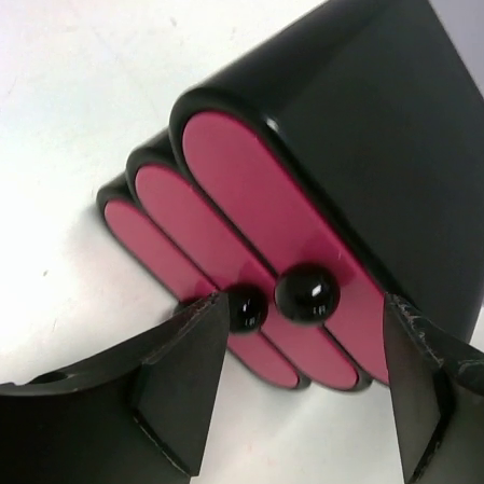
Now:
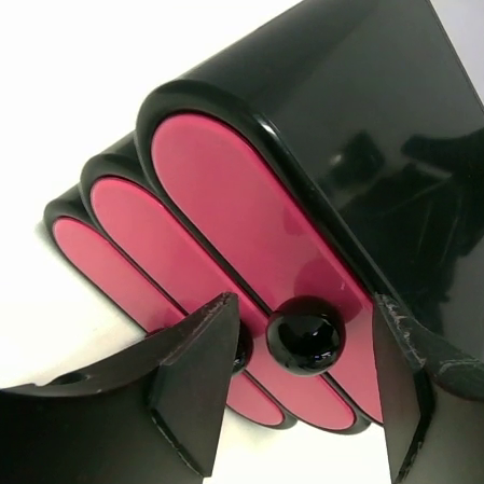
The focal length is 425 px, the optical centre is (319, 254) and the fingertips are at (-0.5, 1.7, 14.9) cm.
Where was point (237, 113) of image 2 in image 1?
[247, 113]
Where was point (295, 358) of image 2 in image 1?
[298, 312]
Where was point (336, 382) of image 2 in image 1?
[338, 340]
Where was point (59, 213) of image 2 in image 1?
[109, 197]
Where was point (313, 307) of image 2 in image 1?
[313, 271]
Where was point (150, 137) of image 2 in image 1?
[181, 132]
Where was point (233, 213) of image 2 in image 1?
[248, 195]
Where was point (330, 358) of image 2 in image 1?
[326, 311]
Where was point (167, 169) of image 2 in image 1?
[195, 159]
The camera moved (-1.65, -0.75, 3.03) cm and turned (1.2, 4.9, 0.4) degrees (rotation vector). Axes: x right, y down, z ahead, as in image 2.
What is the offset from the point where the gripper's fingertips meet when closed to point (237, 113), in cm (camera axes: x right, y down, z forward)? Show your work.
In image 1: (247, 113)
Lens distortion: small
Corrected for the turn = (247, 113) rotated by (-1.2, -4.9, -0.4) degrees = (209, 121)
Disparity in x = 209 - 237 = -28 px
Pixels from centre = 209 - 319 = -110 px
Depth = (focal length * move right - pixels from centre * move ahead) / disparity = (425 * (-1.65) - (-110) * 3.03) / (-28) = (-701.25 - (-333.3)) / (-28) = -367.95 / (-28) = 13.1 cm
Right of the camera = (x - centre x) * depth / focal length = (237 - 319) * 13.1 / 425 = -2.5 cm
Down from the camera = (y - centre y) * depth / focal length = (113 - 254) * 13.1 / 425 = -4.3 cm
Offset = (right, down, depth) - fingertips = (-2.5, -4.3, 13.1) - (-0.5, 1.7, 14.9) = (-2.0, -6.0, -1.8) cm
Between the fingers? no
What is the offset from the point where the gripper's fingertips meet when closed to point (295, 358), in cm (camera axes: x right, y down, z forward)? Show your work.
In image 1: (298, 312)
Lens distortion: small
Corrected for the turn = (298, 312) rotated by (-1.2, -4.9, -0.4) degrees = (262, 322)
Disparity in y = 322 - 358 = -36 px
Pixels from centre = 322 - 254 = 68 px
Depth = (focal length * move down - pixels from centre * move ahead) / disparity = (425 * (-0.75) - 68 * 3.03) / (-36) = (-318.75 - 206.04) / (-36) = -524.79 / (-36) = 14.6 cm
Right of the camera = (x - centre x) * depth / focal length = (295 - 319) * 14.6 / 425 = -0.8 cm
Down from the camera = (y - centre y) * depth / focal length = (358 - 254) * 14.6 / 425 = 3.6 cm
Offset = (right, down, depth) - fingertips = (-0.8, 3.6, 14.6) - (-0.5, 1.7, 14.9) = (-0.3, 1.9, -0.3) cm
Between the fingers? yes
